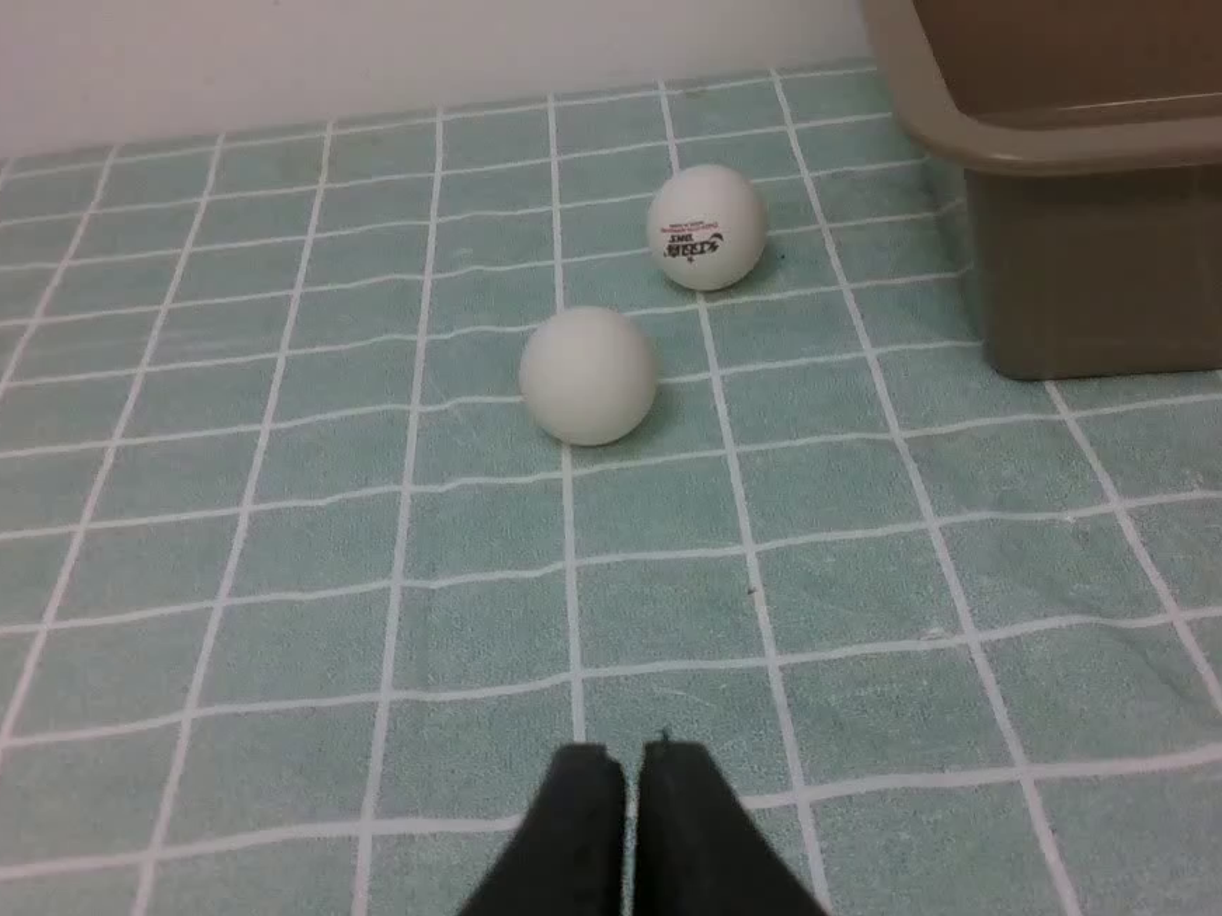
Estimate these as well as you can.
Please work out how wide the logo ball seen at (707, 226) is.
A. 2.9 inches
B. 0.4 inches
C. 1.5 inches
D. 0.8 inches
C. 1.5 inches
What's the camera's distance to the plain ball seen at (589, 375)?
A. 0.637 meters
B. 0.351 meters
B. 0.351 meters
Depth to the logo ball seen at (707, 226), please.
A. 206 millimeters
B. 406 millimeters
B. 406 millimeters
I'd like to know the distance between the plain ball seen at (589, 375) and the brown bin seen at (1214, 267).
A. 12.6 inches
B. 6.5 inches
B. 6.5 inches
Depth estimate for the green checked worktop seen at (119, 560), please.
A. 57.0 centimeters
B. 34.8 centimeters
B. 34.8 centimeters
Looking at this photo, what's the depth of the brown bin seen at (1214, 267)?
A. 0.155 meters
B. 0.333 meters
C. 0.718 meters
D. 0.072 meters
B. 0.333 meters
